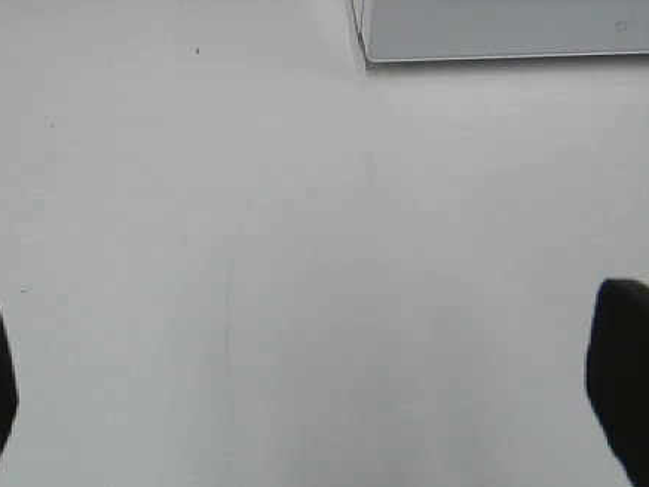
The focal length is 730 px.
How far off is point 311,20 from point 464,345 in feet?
0.979

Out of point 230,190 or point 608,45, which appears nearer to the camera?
point 230,190

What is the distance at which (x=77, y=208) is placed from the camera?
45.1cm

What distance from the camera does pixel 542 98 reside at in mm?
523

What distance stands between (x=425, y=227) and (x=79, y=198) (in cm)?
21.6

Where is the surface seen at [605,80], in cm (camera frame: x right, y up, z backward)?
(20.3, 11.8, -53.5)

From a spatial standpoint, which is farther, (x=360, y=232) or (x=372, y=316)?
(x=360, y=232)

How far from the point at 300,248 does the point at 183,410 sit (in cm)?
11.8

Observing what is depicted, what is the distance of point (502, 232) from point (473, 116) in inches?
3.97

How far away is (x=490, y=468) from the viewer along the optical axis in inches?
14.36

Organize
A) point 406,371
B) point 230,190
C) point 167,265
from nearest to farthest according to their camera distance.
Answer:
point 406,371
point 167,265
point 230,190

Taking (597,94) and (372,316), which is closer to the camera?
(372,316)

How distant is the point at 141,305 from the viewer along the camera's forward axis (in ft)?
1.348

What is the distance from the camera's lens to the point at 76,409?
374mm

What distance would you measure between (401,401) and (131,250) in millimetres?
179

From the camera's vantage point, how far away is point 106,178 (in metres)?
0.466

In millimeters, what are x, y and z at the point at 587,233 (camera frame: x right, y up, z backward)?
(159, 6, -452)

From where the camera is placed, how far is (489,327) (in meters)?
0.410

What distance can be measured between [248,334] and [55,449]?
110 mm

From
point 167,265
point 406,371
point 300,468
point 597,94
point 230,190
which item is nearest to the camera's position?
point 300,468

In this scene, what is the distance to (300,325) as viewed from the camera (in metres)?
0.407

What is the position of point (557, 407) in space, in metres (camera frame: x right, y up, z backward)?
(0.118, -0.083, -0.384)

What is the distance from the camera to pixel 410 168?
479 mm
